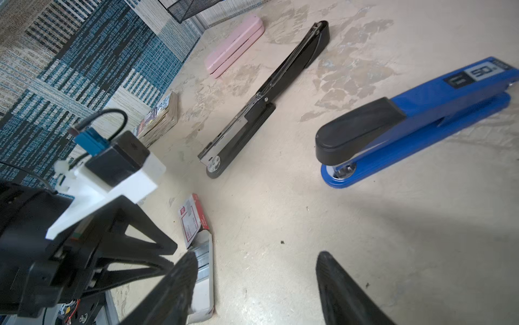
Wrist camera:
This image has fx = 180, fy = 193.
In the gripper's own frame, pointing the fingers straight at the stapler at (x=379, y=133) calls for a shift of 94 mm to the right and 42 mm up.
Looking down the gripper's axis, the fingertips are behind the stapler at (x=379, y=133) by 69 mm.
